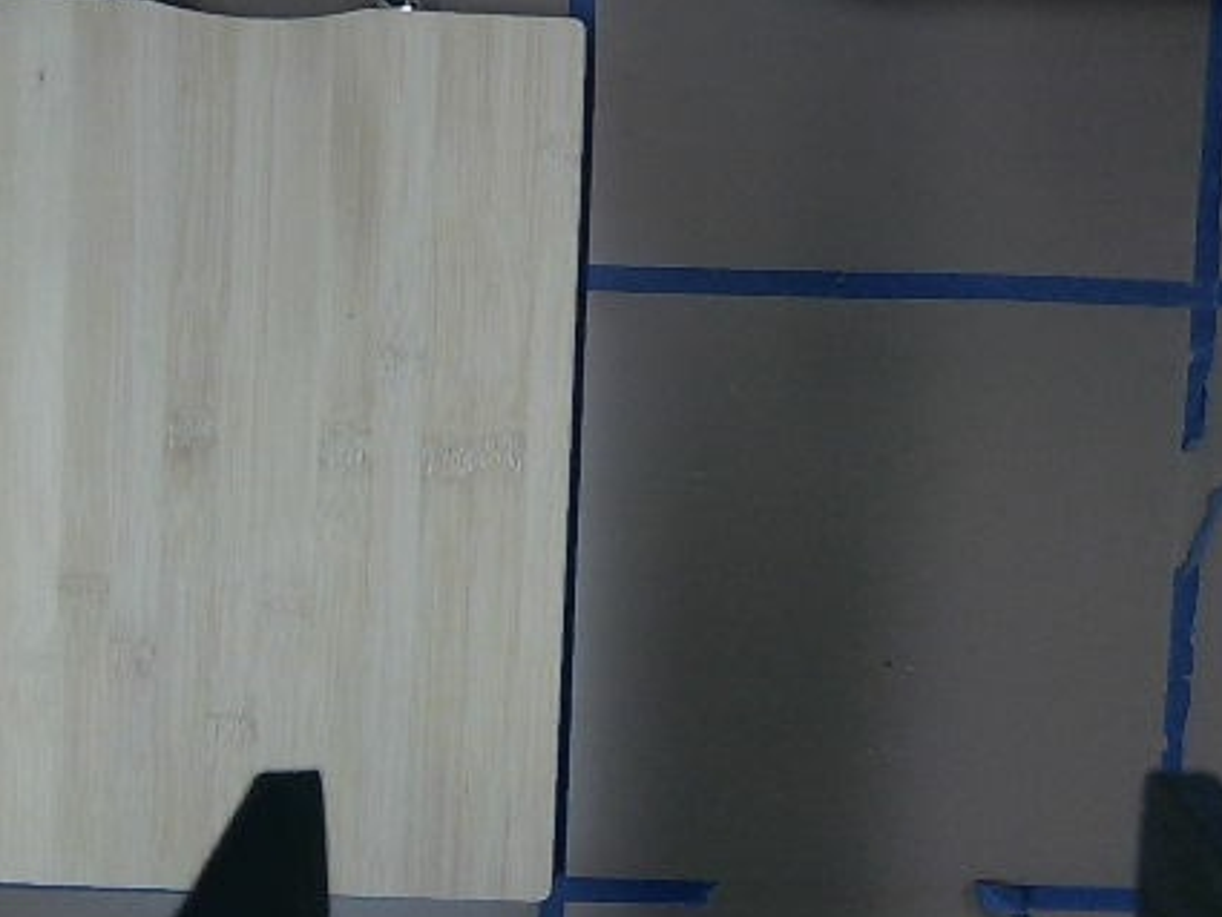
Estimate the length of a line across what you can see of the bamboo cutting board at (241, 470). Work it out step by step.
True size: about 29.6 cm
Opposite edges: (230, 809), (257, 21)
Apparent size = sqrt((257 - 230)^2 + (809 - 21)^2) = 788 px
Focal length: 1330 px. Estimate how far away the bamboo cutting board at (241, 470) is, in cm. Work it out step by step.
Distance = focal length * true size / apparent size = 1330 * 29.6 / 788 = 50.0 cm
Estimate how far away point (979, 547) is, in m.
0.511
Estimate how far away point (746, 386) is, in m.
0.508
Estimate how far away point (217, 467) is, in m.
0.498
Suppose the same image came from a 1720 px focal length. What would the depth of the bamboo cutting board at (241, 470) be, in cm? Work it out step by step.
Distance = focal length * true size / apparent size = 1720 * 29.6 / 788 = 64.6 cm
